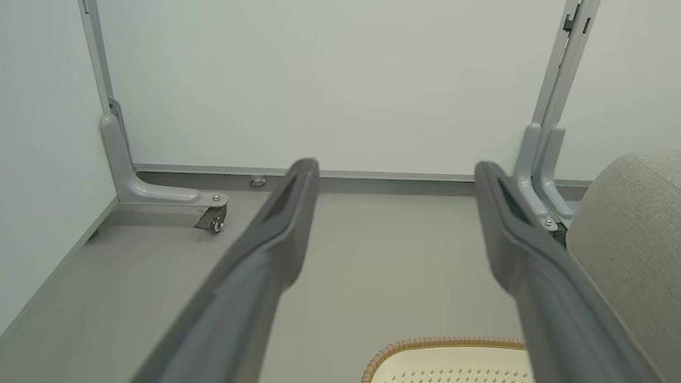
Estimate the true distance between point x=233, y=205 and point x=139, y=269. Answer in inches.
9.4 inches
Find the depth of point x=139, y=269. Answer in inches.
31.3 inches
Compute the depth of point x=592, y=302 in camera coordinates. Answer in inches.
2.5 inches
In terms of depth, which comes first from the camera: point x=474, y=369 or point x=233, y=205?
point x=474, y=369
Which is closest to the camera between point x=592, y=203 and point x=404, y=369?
point x=404, y=369
